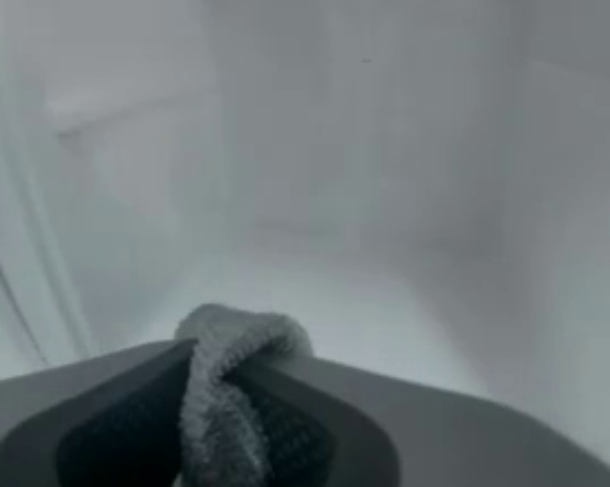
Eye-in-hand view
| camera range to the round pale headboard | not in this picture |
| the spot at (280, 336)-the spot at (50, 400) closer to camera | the spot at (50, 400) |
| camera depth of the cloth | 8.5 centimeters |
| depth reading for the spot at (199, 481) | 8.5 centimeters |
